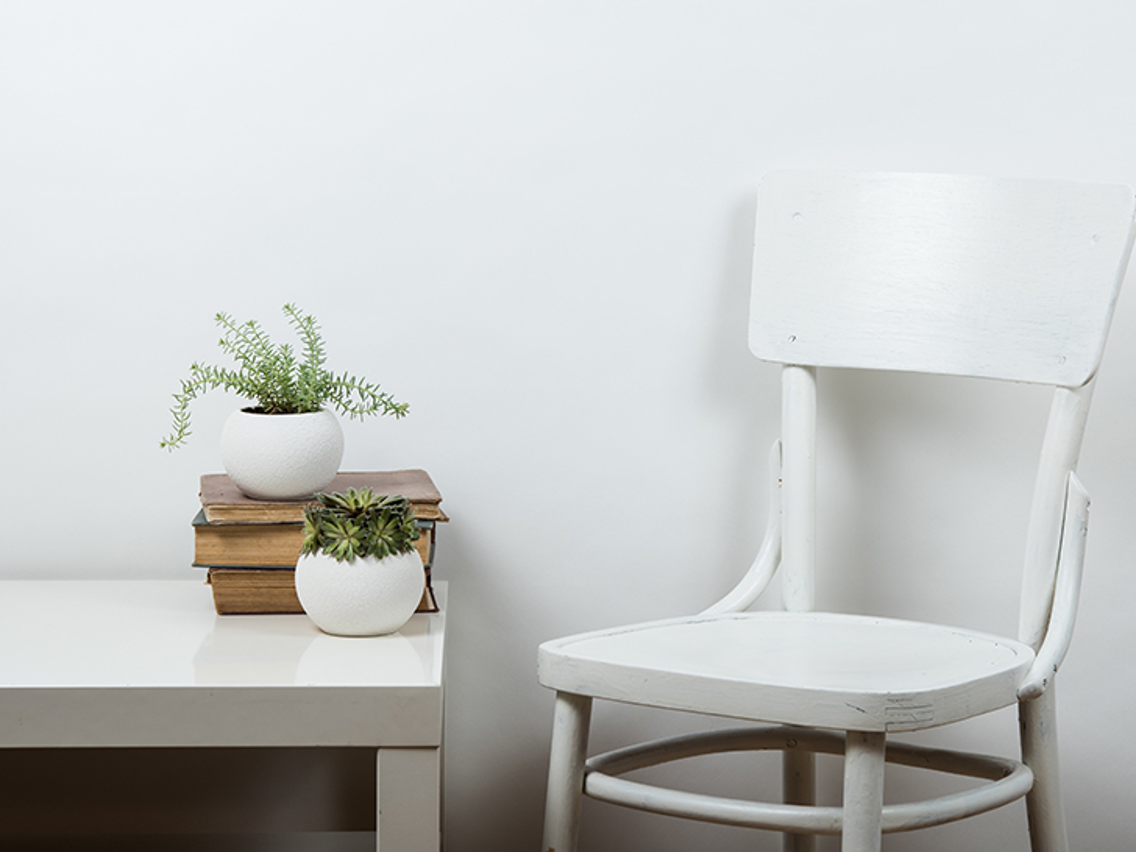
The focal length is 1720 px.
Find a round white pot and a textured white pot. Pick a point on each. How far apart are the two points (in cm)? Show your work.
Round white pot: pixel (359, 592), depth ≈ 139.6 cm
Textured white pot: pixel (281, 453), depth ≈ 148.4 cm
Difference across the image ≈ 13.4 cm
Depth difference = 148.4 − 139.6 = 8.8 cm
Distance = √(difference across the image² + depth difference²) = √(13.4² + 8.8²) = 16.0 cm
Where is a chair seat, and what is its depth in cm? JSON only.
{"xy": [796, 668], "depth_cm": 133.0}
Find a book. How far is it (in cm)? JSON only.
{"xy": [294, 511], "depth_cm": 148.2}
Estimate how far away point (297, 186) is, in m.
1.698
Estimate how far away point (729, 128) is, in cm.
173.3
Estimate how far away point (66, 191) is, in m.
1.681
